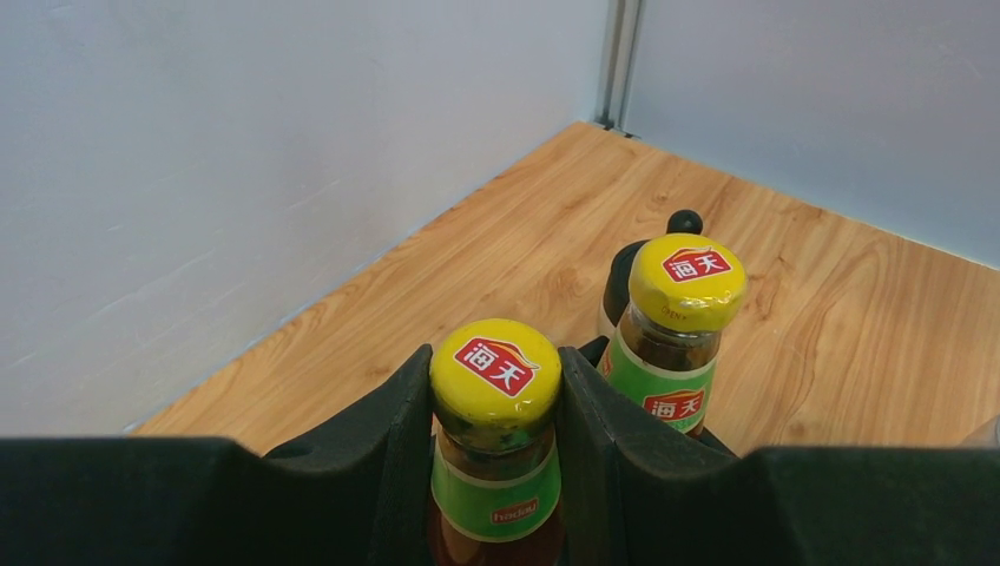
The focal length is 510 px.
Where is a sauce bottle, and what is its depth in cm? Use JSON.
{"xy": [685, 277], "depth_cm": 14.5}
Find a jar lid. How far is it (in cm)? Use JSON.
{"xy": [494, 362], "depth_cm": 12.0}
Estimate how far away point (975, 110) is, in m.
0.448
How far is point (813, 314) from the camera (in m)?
0.395
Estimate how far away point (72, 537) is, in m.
0.030
